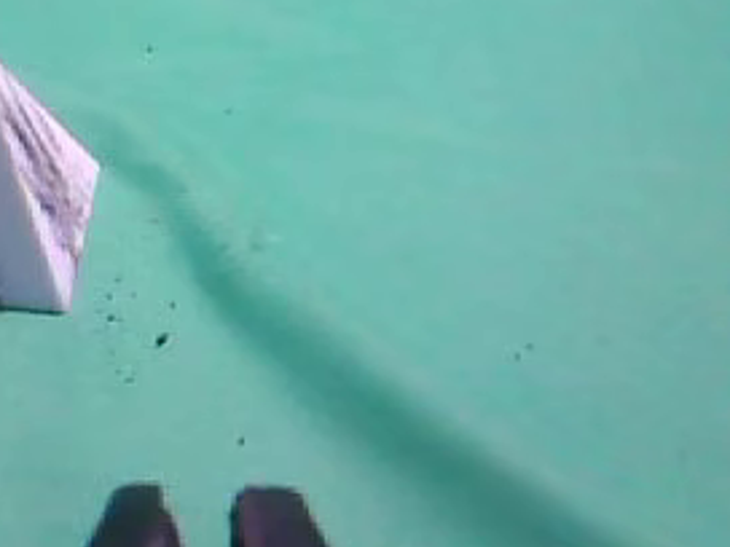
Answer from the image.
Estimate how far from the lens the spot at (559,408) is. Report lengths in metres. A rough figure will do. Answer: 0.31
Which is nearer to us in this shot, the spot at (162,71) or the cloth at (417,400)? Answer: cloth at (417,400)
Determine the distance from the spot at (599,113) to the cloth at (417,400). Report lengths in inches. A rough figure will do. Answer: 5
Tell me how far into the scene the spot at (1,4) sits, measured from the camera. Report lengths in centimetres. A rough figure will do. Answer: 42
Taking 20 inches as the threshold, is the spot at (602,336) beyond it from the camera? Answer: no
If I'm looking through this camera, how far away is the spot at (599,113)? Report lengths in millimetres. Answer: 400
